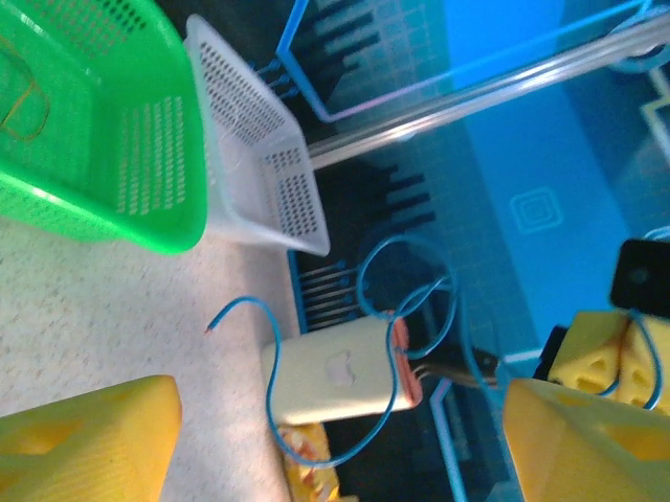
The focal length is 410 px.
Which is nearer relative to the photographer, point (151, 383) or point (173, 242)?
point (151, 383)

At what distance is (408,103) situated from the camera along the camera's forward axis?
0.820m

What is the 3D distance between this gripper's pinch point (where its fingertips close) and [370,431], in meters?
0.718

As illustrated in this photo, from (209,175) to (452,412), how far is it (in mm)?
571

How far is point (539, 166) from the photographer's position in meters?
0.756

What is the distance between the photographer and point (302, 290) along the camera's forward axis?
85.8 centimetres

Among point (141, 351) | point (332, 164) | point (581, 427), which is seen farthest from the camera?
point (332, 164)

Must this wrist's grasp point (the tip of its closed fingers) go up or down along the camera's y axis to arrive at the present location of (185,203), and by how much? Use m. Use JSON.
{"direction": "up", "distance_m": 0.078}

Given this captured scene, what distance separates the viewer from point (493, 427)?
0.681 meters

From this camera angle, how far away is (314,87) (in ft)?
2.396

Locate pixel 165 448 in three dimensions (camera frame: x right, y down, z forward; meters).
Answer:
(-0.037, 0.043, 0.088)

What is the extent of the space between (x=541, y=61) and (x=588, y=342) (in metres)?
0.787

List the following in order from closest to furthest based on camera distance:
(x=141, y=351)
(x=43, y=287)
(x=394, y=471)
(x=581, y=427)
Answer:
(x=581, y=427)
(x=43, y=287)
(x=141, y=351)
(x=394, y=471)

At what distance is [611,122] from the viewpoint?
729 millimetres

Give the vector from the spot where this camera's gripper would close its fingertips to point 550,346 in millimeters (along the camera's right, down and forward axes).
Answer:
(117, 19, 129)

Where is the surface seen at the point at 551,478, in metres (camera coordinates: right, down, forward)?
(0.040, 0.042, 0.074)

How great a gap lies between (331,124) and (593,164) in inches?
19.56

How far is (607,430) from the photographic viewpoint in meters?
0.069

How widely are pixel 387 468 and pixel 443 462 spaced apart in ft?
0.322

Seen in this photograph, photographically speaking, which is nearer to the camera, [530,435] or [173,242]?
[530,435]

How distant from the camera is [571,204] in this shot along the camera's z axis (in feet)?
2.370

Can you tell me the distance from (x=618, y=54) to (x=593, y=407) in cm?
90.5

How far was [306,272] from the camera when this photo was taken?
0.865 meters

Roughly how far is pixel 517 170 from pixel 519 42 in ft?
0.743

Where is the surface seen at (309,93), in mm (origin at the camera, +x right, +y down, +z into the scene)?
(-47, -286, 741)

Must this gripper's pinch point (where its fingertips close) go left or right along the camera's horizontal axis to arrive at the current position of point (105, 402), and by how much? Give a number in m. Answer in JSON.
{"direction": "left", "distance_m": 0.045}

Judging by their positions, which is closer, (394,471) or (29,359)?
(29,359)
